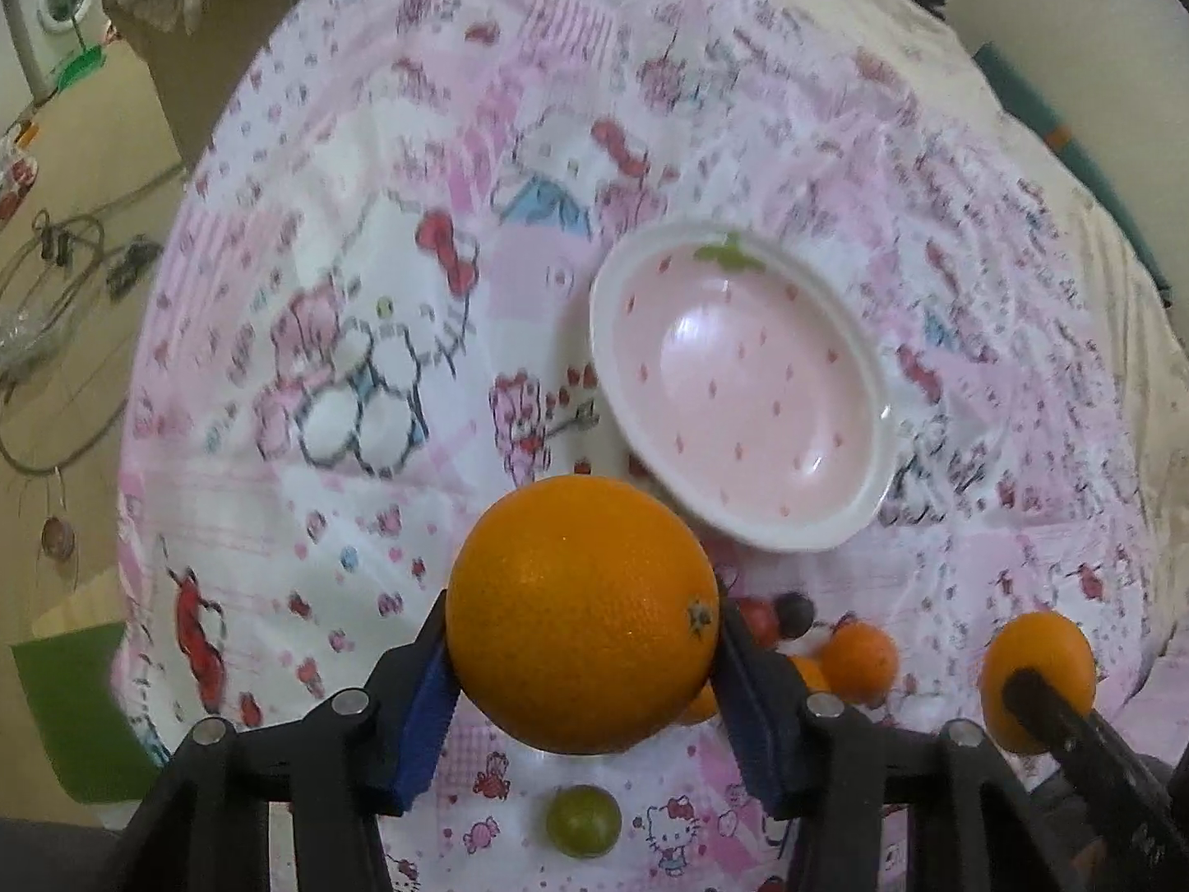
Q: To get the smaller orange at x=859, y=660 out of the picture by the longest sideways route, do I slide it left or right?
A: left
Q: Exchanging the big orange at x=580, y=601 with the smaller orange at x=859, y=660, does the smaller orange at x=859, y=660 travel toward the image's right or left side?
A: left
